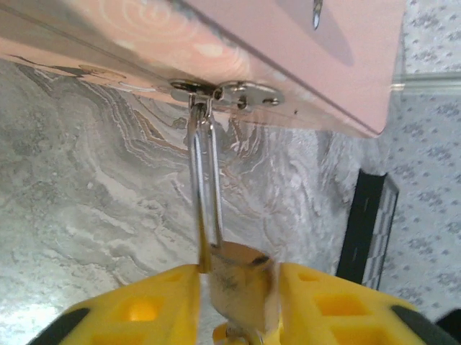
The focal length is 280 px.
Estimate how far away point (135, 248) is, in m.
0.14
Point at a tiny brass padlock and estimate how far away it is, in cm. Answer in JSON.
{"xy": [242, 277], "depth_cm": 8.8}
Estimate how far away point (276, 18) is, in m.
0.06
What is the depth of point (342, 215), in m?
0.43
